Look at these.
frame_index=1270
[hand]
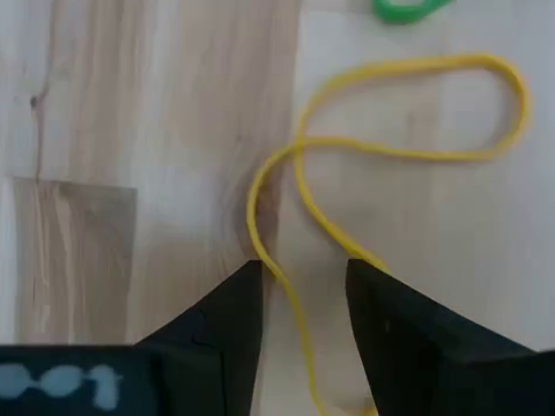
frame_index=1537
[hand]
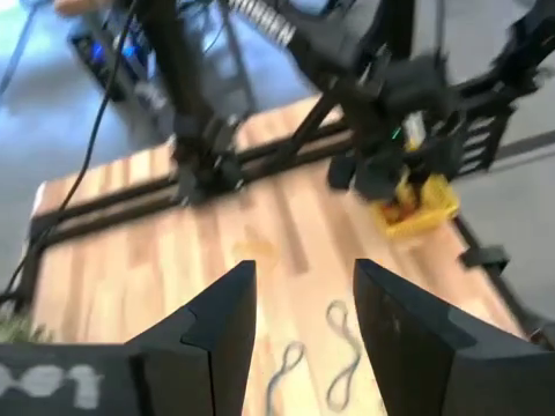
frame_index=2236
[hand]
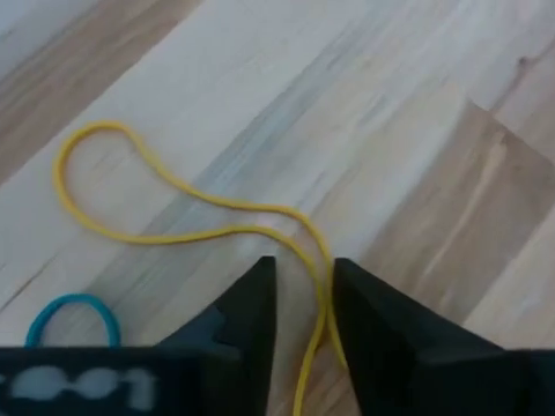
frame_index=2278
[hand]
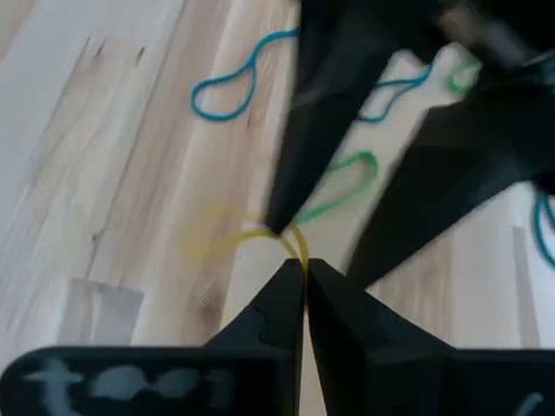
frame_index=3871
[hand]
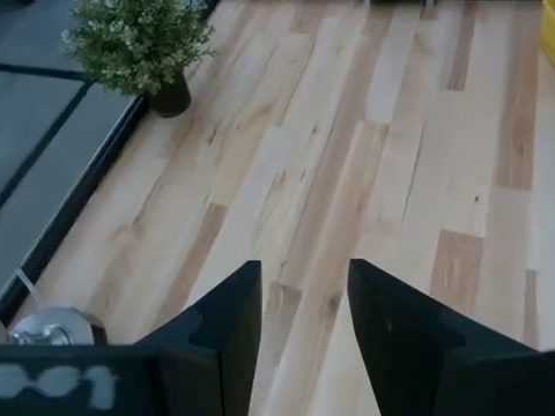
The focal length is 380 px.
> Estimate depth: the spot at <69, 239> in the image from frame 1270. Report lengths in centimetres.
11.4cm
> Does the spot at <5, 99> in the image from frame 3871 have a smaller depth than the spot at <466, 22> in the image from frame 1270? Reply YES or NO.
NO
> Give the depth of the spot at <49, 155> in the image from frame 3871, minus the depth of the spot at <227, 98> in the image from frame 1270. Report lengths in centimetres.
177.4cm
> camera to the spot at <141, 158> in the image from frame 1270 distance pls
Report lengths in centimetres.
11.4cm
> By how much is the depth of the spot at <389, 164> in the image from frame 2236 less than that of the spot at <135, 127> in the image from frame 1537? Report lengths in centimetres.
233.0cm
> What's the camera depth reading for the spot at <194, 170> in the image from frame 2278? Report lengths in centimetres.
23.2cm
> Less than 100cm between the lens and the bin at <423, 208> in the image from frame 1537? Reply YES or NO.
YES
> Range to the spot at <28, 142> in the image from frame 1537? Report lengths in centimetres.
261.2cm
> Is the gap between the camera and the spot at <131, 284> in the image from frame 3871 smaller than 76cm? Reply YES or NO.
YES
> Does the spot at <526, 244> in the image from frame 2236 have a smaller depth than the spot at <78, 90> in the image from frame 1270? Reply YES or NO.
YES
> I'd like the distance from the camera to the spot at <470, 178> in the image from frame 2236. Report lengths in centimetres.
9.6cm
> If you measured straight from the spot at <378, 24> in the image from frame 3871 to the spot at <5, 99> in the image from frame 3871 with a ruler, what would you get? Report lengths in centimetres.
244.7cm
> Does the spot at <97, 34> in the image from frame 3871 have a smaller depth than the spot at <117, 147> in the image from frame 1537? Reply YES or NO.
YES
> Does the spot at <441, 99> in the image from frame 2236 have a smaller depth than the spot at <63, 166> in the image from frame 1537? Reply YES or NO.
YES
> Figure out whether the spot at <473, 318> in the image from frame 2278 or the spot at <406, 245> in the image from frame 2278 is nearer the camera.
the spot at <406, 245> in the image from frame 2278
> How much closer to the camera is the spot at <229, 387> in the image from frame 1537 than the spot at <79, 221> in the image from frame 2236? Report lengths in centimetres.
2.7cm
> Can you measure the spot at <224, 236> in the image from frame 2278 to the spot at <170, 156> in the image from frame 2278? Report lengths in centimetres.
6.2cm
